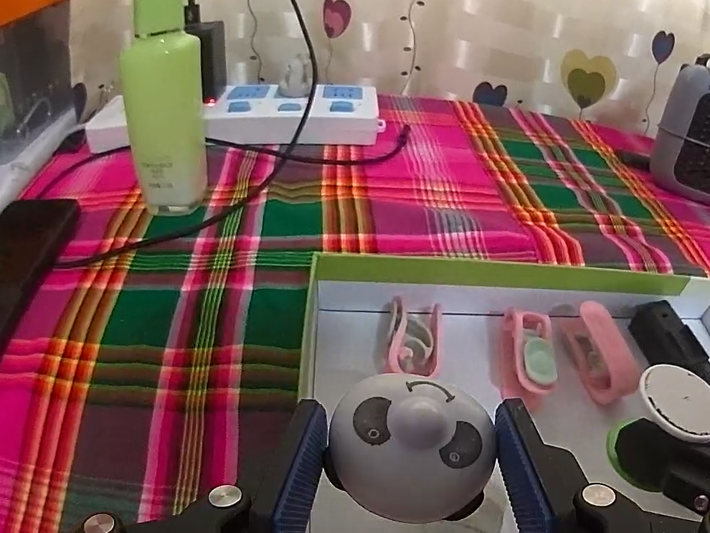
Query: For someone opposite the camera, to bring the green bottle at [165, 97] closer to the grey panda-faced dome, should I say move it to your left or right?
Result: left
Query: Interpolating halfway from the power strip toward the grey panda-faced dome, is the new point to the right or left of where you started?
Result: right
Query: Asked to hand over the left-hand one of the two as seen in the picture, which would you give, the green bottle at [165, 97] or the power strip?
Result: the green bottle
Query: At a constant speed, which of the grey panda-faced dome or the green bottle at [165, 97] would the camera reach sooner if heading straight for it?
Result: the grey panda-faced dome
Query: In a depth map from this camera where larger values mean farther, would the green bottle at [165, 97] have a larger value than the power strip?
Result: no
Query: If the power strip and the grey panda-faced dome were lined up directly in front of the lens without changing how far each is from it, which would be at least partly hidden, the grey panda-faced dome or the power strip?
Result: the power strip
